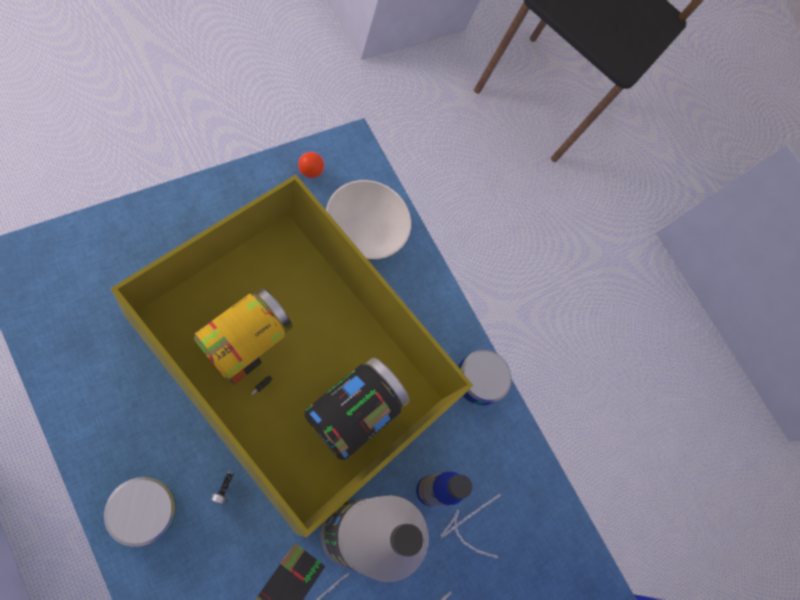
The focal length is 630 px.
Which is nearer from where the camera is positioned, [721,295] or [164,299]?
[164,299]

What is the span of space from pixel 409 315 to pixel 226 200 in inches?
14.29

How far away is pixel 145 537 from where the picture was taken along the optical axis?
799 mm

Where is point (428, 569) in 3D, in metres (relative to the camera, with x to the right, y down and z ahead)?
(0.041, 0.389, 0.907)

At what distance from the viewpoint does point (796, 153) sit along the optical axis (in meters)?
1.77

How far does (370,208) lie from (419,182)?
1100mm

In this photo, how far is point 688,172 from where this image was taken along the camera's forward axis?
96.84 inches

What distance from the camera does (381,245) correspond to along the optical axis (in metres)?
1.05

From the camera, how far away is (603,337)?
2.12 m

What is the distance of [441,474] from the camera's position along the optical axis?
0.86 metres

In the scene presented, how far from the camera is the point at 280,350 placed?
95.2cm

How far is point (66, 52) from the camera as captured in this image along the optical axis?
6.438 ft

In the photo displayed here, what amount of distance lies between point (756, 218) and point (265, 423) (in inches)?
67.35

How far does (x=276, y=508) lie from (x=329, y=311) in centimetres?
30.2

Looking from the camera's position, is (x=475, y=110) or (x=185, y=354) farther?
(x=475, y=110)

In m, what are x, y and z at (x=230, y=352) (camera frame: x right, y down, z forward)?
(-0.218, 0.068, 0.811)
